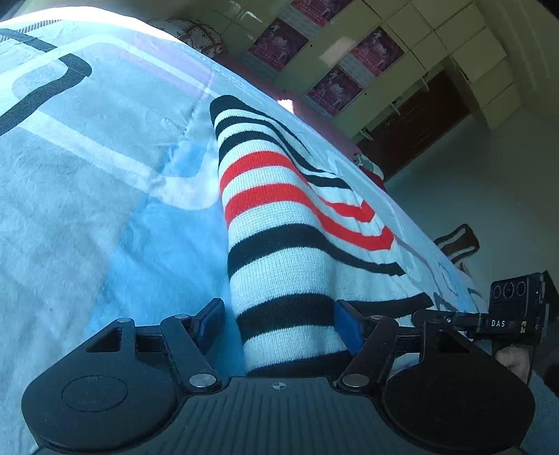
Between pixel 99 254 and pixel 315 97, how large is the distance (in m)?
2.782

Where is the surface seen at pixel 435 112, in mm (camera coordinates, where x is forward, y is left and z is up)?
(2817, -2111, 1770)

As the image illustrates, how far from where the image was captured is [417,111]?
2847 millimetres

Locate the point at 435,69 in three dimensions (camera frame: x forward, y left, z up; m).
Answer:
(2.335, -1.939, 2.164)

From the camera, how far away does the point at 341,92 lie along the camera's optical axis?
2.357 meters

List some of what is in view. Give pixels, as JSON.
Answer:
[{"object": "striped sweater", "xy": [279, 224]}]

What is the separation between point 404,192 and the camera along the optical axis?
138.52 inches

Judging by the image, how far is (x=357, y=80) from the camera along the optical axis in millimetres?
2240

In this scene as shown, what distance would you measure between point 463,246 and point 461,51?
221.2 cm

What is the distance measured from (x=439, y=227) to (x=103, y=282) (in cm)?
341.9

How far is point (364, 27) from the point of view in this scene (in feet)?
5.865

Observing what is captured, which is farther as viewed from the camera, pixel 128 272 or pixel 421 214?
pixel 421 214

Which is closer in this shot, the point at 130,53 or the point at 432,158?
the point at 130,53

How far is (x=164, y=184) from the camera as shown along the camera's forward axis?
167 mm

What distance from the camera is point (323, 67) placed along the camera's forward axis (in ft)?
7.082

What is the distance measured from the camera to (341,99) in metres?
2.417

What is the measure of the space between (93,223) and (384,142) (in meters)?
3.752

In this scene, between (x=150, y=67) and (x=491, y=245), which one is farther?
(x=491, y=245)
